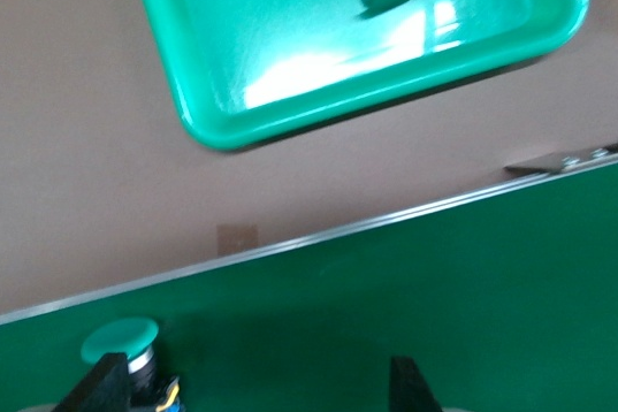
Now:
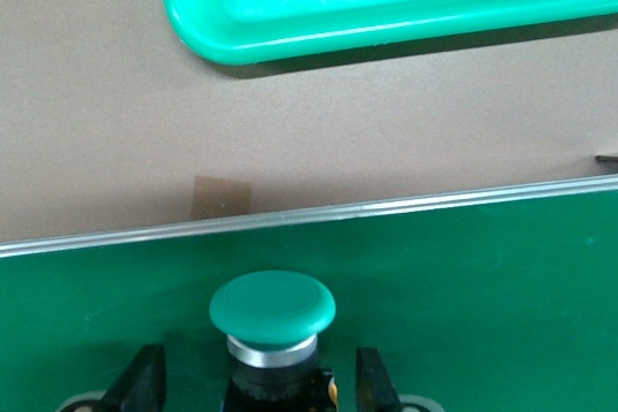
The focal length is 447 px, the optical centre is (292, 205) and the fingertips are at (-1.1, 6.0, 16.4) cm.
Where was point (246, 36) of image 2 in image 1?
[236, 128]
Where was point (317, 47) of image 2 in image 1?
[284, 128]
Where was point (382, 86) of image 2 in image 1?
[338, 143]
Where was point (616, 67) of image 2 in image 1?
[504, 102]
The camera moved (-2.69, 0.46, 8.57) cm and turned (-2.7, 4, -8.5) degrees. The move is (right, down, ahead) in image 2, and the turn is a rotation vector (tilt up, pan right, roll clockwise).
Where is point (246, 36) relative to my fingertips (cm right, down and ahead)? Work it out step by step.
Same point in image 1: (236, 128)
Lens distortion: small
Corrected for the turn = (236, 128) rotated by (2.7, -4, 8.5) degrees = (217, 95)
Disparity in y = 95 - 36 = 59 px
Pixels from centre = 95 - 205 = -110 px
Depth = (focal length * move down - pixels from centre * move ahead) / disparity = (447 * 0.46 - (-110) * 8.57) / 59 = (205.62 - (-942.7)) / 59 = 1148.32 / 59 = 19.5 cm
Right of the camera = (x - centre x) * depth / focal length = (246 - 292) * 19.5 / 447 = -2.0 cm
Down from the camera = (y - centre y) * depth / focal length = (36 - 205) * 19.5 / 447 = -7.4 cm
Offset = (right, down, depth) - fingertips = (-2.0, -7.4, 19.5) - (-1.1, 6.0, 16.4) = (-0.9, -13.4, 3.1) cm
Between the fingers? no
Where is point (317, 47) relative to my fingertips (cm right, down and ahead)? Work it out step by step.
Same point in image 1: (284, 128)
Lens distortion: small
Corrected for the turn = (284, 128) rotated by (2.7, -4, 8.5) degrees = (266, 103)
Disparity in y = 103 - 47 = 56 px
Pixels from centre = 103 - 205 = -102 px
Depth = (focal length * move down - pixels from centre * move ahead) / disparity = (447 * 0.46 - (-102) * 8.57) / 56 = (205.62 - (-874.14)) / 56 = 1079.76 / 56 = 19.3 cm
Right of the camera = (x - centre x) * depth / focal length = (317 - 292) * 19.3 / 447 = 1.1 cm
Down from the camera = (y - centre y) * depth / focal length = (47 - 205) * 19.3 / 447 = -6.8 cm
Offset = (right, down, depth) - fingertips = (1.1, -6.8, 19.3) - (-1.1, 6.0, 16.4) = (2.2, -12.8, 2.9) cm
Between the fingers? no
